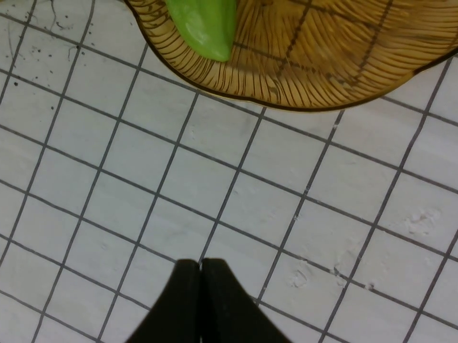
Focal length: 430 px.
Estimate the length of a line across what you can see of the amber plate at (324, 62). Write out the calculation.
Physical size ≈ 17.1 cm
Edges: (157, 55), (452, 55)
Size in the image = 452 − 157 = 295 px
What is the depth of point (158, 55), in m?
0.276
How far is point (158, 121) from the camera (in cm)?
31.4
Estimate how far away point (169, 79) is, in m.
0.312
